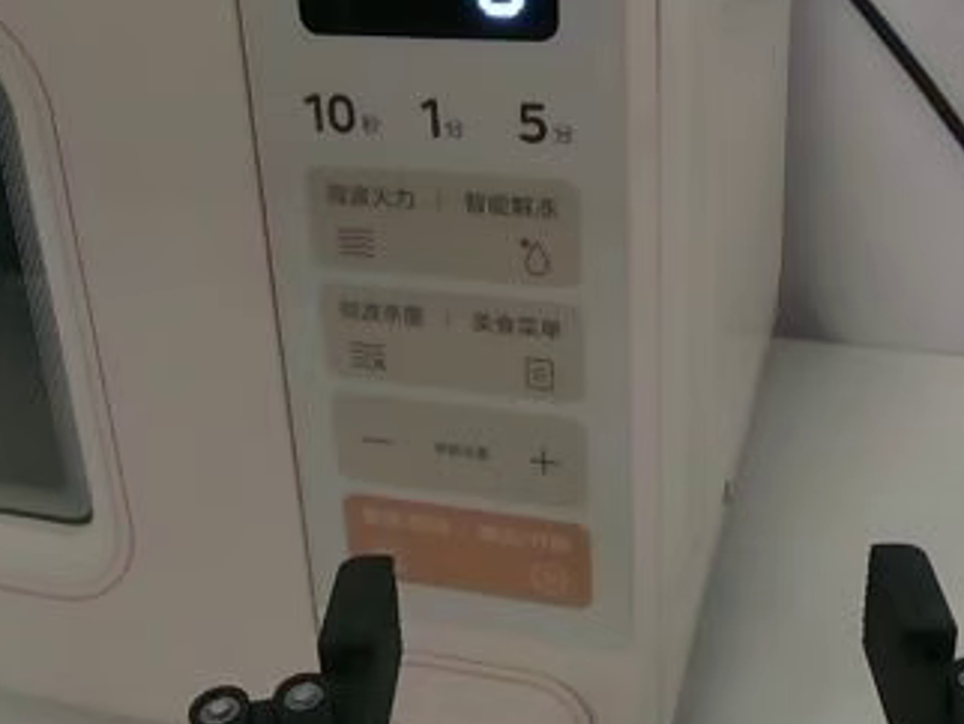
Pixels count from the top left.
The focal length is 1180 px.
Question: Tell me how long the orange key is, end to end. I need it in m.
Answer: ~0.058m

